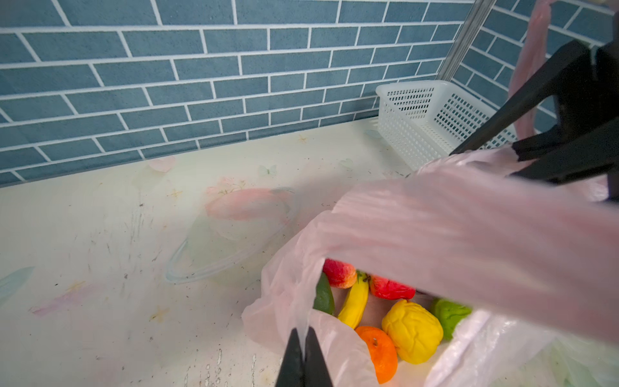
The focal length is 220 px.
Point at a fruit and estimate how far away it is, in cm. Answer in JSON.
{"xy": [413, 328], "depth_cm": 26.2}
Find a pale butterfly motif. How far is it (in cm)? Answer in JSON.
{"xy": [265, 172], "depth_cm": 49.1}
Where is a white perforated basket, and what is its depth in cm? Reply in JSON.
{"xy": [430, 114], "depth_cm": 68.5}
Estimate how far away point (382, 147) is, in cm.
58.8
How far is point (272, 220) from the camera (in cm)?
41.8
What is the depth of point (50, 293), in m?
0.309
